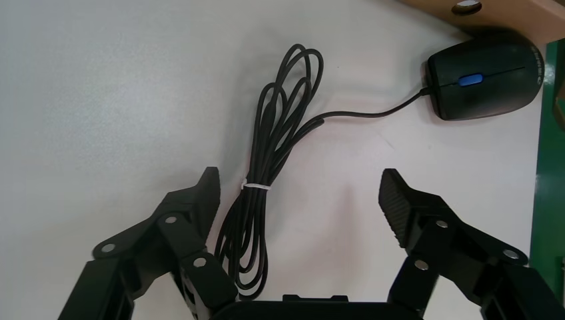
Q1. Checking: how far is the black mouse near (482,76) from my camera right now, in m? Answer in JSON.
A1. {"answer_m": 0.201}

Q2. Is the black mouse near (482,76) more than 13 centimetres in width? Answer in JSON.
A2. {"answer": false}

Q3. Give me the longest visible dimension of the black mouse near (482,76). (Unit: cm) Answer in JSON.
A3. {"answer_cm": 8.1}

